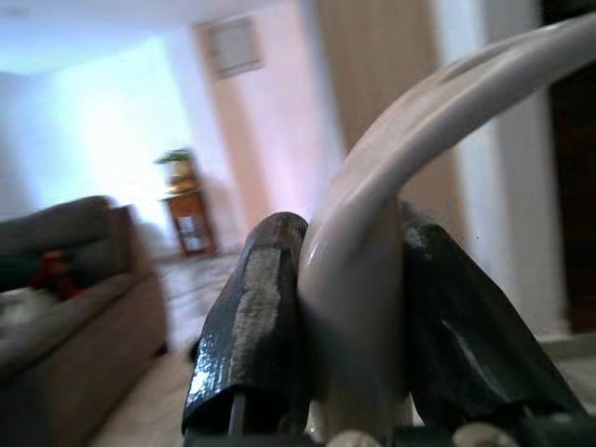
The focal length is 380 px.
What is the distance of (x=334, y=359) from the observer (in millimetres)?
66

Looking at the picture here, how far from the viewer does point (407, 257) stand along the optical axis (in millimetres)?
66

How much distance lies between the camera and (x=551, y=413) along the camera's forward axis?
2.95 inches

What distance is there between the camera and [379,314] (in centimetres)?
6.2

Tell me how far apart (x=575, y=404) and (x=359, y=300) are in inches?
2.24

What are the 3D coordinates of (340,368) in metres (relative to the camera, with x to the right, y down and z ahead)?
(0.008, 0.026, 0.066)

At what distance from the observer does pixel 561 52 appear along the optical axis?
0.09 m

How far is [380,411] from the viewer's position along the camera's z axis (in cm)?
6.8

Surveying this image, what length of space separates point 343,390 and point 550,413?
4.4 centimetres

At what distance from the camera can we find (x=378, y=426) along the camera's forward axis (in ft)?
0.23

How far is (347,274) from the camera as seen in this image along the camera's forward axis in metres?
0.06

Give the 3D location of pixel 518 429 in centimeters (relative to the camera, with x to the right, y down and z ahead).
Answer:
(4.3, 4.0, 7.2)

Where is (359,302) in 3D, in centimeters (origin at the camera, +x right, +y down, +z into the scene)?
(1.0, 1.4, 6.2)

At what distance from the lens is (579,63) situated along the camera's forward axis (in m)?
0.10
